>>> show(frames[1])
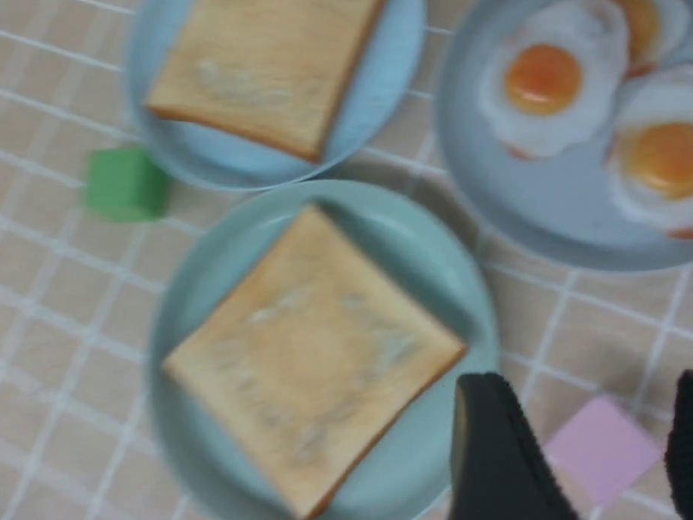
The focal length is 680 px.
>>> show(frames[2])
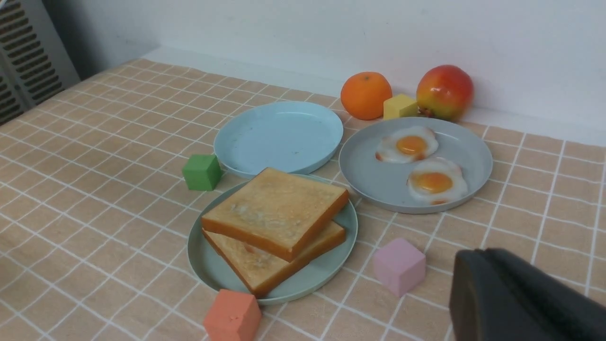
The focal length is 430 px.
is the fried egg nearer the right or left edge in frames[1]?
Right
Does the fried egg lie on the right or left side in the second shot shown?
Right
